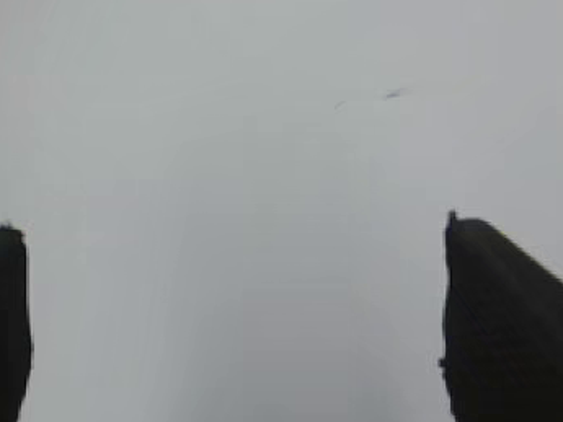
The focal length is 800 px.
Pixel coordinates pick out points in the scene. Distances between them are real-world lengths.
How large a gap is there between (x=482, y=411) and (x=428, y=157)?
0.304m

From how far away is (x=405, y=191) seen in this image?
0.396m

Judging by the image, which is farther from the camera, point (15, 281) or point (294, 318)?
point (294, 318)

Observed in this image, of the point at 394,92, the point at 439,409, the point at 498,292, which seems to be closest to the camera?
the point at 498,292

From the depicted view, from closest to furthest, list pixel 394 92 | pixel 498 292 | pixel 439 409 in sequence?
pixel 498 292, pixel 439 409, pixel 394 92

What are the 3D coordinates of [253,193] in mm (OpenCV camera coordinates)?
(-14, -9, 393)

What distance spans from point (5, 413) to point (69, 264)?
0.269 metres

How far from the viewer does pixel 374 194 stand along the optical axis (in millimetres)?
395

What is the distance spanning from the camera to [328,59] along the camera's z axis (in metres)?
0.434

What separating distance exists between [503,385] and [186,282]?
0.278 meters

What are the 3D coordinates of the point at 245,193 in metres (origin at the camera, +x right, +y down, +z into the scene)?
(-0.018, -0.009, 0.393)

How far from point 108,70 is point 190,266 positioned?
12.5cm

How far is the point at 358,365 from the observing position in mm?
355

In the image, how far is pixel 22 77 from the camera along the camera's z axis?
16.58 inches

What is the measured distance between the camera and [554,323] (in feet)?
0.302

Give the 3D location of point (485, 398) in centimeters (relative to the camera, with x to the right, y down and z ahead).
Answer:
(2.6, 2.4, 10.8)

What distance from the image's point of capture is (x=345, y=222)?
1.270 feet

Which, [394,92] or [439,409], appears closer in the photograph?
[439,409]

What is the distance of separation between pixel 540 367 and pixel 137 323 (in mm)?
287

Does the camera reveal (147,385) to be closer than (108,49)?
Yes

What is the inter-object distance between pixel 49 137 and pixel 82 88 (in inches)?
1.33

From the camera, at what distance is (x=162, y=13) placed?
1.463ft

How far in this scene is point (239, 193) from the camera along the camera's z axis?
0.393 m
